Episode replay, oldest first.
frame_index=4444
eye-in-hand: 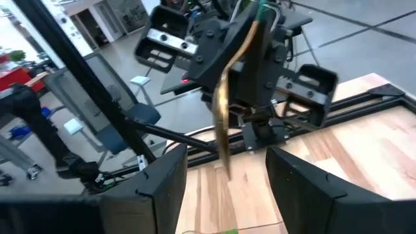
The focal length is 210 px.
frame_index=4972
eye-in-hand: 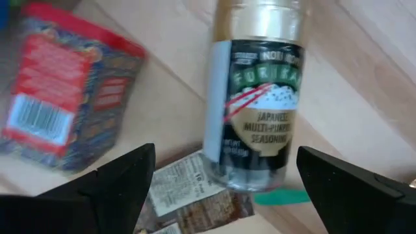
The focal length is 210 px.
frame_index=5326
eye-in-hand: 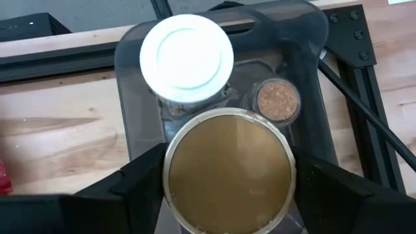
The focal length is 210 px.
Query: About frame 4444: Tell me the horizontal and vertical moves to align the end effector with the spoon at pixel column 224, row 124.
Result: Left by 0 mm; up by 5 mm.
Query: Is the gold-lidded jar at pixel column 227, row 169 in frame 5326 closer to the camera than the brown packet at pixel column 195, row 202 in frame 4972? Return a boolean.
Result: True
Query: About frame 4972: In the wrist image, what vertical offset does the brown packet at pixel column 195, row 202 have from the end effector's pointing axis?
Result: Down by 72 mm.
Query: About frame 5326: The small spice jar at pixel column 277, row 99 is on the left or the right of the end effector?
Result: Right.
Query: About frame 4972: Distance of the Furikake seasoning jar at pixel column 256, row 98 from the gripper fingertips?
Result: 33 mm.
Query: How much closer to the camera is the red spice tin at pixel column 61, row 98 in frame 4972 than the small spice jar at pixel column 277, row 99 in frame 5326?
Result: 47 mm.
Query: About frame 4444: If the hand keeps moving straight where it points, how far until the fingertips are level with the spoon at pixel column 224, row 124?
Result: 27 mm.
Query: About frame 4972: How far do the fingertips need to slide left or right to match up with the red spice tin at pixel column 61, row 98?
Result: Left by 85 mm.
